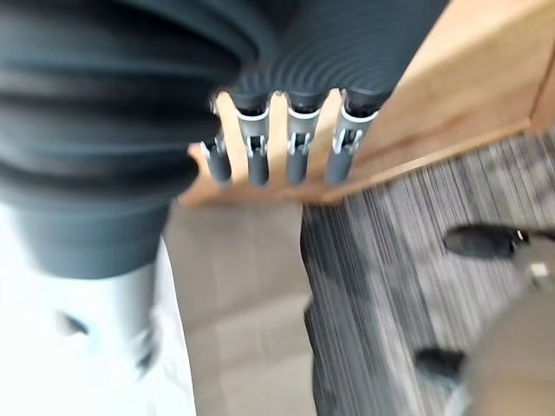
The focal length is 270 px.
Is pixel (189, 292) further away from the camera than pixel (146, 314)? Yes
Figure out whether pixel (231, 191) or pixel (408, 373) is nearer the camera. Pixel (231, 191)
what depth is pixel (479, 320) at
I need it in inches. About 19.8 inches
